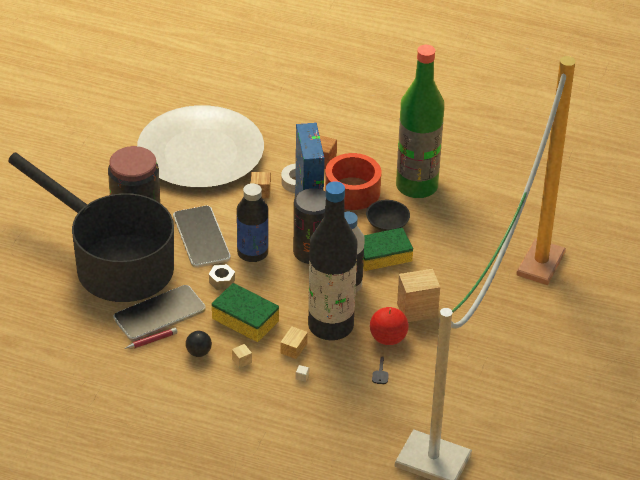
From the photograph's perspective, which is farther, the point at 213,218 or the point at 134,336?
the point at 213,218

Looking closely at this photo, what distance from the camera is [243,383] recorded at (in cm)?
316.7

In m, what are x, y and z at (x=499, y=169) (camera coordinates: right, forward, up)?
(0.325, 3.564, 0.127)

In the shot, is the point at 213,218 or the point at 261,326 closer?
the point at 261,326

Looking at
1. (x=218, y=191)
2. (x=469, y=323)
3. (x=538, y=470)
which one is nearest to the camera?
(x=538, y=470)

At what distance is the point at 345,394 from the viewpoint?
3154 mm

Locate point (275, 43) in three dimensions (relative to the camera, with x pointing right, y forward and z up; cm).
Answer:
(-8.6, 382.6, 38.1)

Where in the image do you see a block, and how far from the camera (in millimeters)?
(418, 295), 3238 millimeters

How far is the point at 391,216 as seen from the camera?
346.0 cm

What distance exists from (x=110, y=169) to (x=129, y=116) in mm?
285

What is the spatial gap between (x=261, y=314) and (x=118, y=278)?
24.6cm

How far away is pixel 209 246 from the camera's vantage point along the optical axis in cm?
338.9

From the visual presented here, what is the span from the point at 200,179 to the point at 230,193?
0.060 m

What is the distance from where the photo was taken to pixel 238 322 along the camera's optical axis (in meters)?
3.232

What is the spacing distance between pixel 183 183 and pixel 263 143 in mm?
178

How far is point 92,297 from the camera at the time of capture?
130.08 inches

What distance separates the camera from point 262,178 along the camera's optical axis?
348.3cm

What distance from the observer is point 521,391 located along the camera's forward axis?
316.6 centimetres
